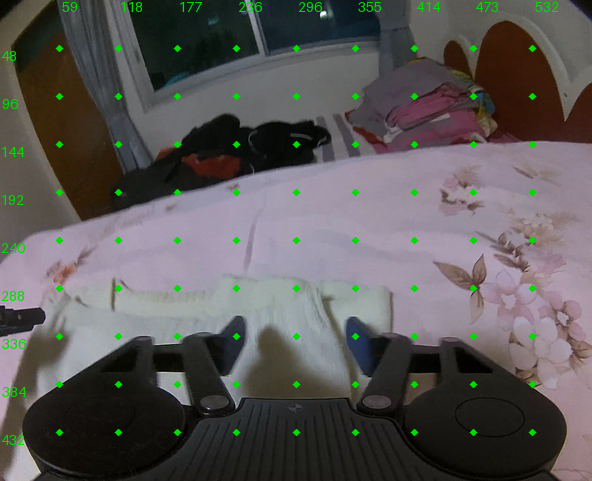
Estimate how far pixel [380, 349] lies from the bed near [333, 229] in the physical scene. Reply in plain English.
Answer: Straight line: 19 centimetres.
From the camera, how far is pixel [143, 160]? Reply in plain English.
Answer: It's 163 centimetres away.
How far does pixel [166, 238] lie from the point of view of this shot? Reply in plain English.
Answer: Roughly 33 centimetres from the viewpoint.
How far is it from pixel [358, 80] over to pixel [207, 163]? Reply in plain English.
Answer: It comes to 110 centimetres.
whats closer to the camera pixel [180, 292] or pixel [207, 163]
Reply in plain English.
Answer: It looks like pixel [180, 292] is nearer.
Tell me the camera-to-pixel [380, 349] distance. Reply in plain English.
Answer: About 9 centimetres.
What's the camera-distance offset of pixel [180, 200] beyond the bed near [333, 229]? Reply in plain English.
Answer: I'd say 15 centimetres.
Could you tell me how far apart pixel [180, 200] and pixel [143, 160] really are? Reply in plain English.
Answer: Straight line: 159 centimetres.
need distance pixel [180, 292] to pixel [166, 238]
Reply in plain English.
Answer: About 11 centimetres, straight-line.
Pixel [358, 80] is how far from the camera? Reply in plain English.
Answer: About 142 centimetres.
